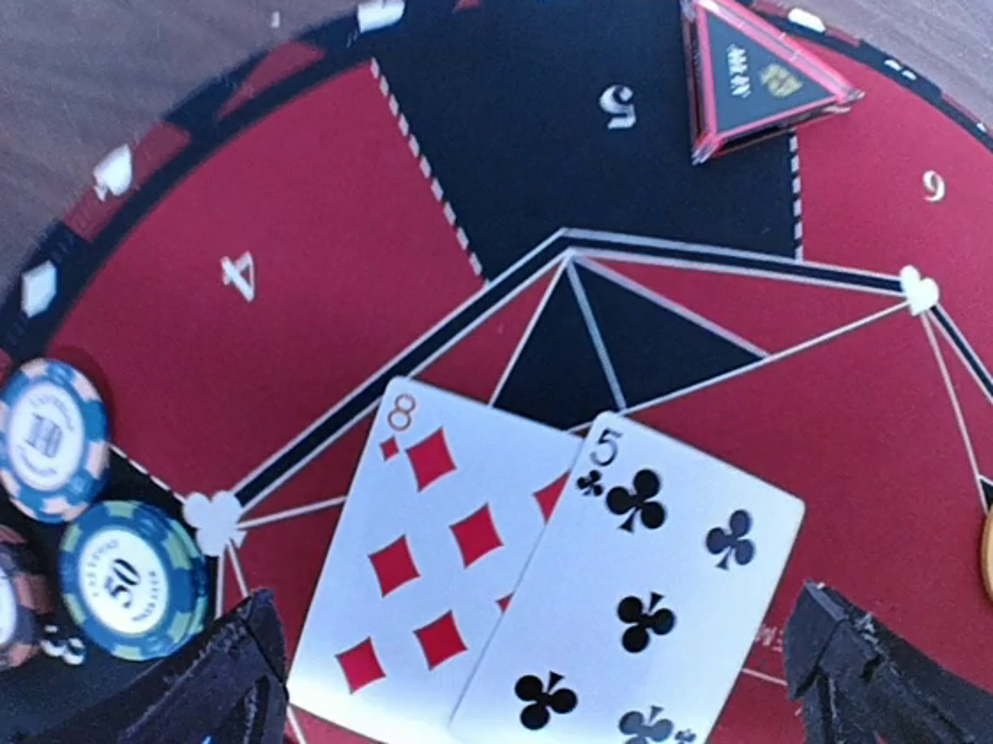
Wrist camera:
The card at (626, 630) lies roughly 43 mm from the fingertips.
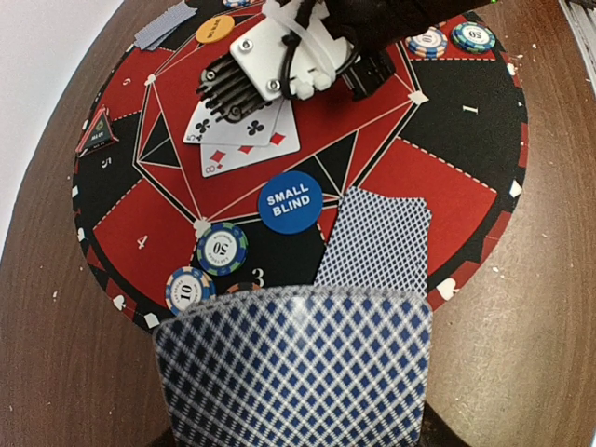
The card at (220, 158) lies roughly 209 mm from the fingertips.
